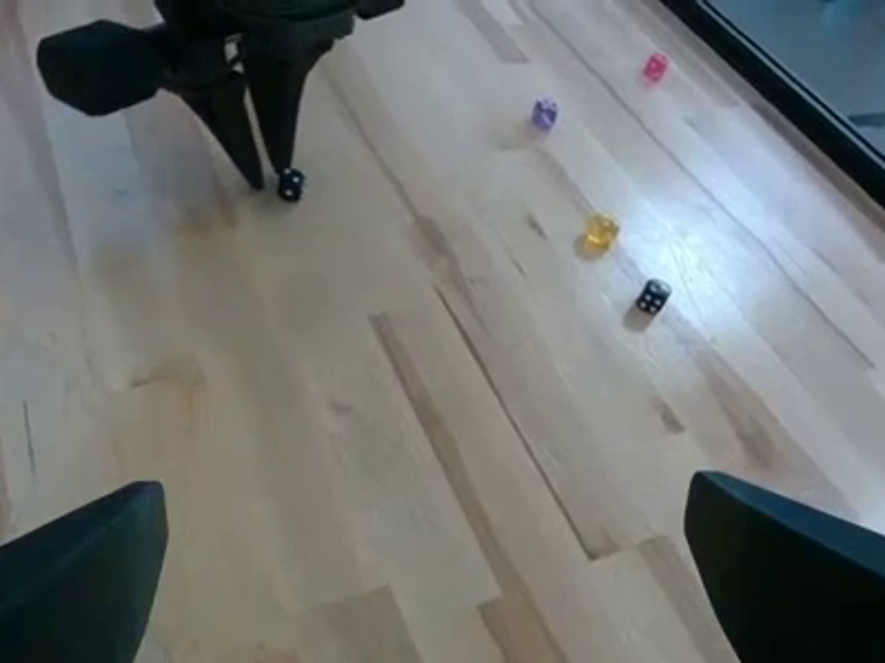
How far apart are the fingertips and the yellow die seen at <599, 233>?
About 36.8 centimetres

